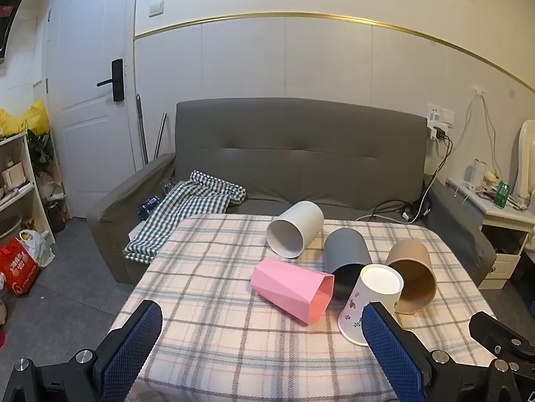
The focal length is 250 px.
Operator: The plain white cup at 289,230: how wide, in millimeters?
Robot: 66 mm.
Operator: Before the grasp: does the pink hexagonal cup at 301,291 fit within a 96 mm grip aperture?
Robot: Yep.
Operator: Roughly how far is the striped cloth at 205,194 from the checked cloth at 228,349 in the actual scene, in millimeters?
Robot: 809 mm.
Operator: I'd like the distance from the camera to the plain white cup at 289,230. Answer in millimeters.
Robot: 429 mm.
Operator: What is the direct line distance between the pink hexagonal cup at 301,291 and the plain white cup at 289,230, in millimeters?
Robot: 164 mm.
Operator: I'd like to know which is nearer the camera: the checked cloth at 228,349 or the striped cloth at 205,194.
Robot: The checked cloth.
